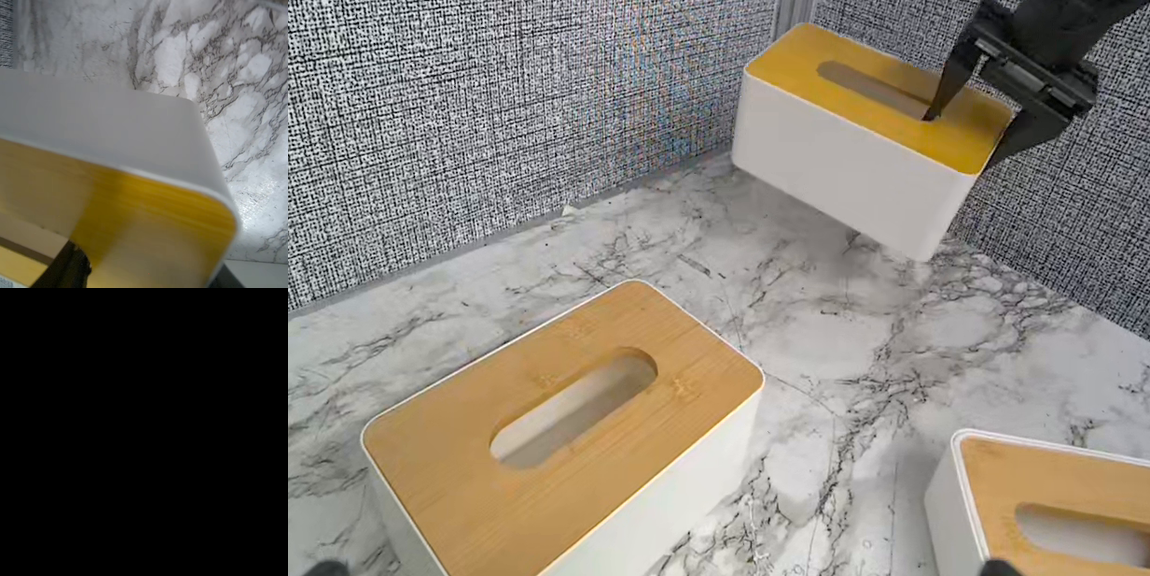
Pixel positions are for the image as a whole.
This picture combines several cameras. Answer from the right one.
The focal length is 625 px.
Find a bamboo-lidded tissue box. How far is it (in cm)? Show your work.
Location: (848, 138)
Endpoints: (746, 68), (970, 189)
Size in the image = √((970 - 746)² + (189 - 68)²) = 255 px
True size ≈ 19.9 cm
Depth = focal length · true size / size in the image = 625 · 19.9 / 255 = 48.8 cm
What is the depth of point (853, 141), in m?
0.50
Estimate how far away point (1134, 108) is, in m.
0.61
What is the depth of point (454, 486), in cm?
30.8
